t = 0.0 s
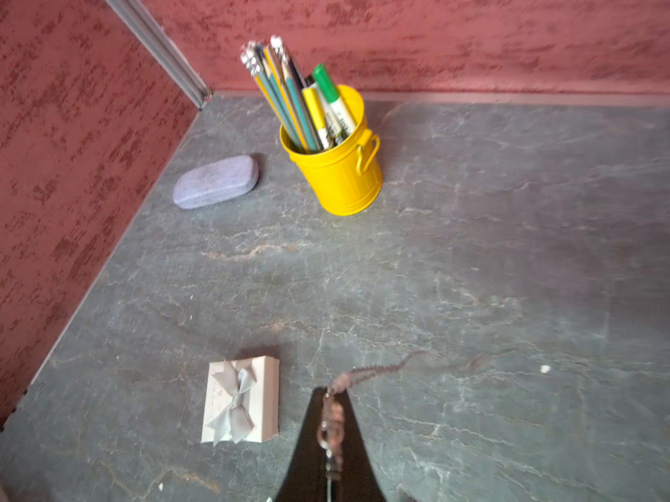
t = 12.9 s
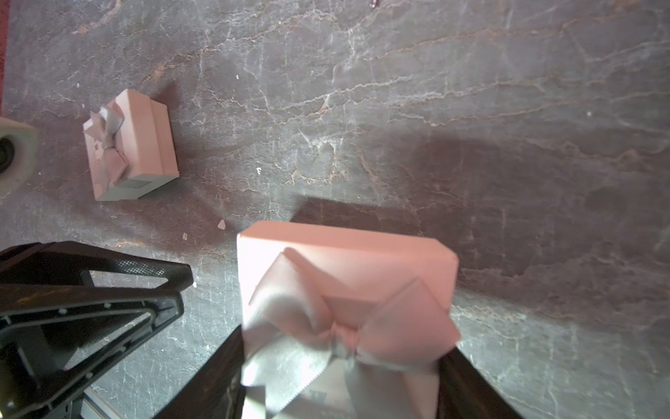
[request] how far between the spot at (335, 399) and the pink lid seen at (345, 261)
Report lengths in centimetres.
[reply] 4.6
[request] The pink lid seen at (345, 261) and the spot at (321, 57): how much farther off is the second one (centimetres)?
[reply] 9.8
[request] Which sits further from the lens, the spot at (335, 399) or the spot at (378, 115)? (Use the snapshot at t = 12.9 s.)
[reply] spot at (378, 115)
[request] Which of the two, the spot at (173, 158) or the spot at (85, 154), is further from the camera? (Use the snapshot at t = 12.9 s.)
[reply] spot at (85, 154)
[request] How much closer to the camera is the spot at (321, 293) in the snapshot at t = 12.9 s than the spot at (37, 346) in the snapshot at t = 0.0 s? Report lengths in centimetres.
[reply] 44.0
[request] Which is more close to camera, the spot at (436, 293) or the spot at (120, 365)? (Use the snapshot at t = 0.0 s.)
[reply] spot at (436, 293)
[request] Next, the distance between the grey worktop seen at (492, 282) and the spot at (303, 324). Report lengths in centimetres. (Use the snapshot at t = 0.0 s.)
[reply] 20.9
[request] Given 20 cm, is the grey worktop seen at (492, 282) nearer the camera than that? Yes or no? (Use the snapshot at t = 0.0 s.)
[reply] No
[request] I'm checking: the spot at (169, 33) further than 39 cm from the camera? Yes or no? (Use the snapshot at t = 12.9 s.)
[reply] No
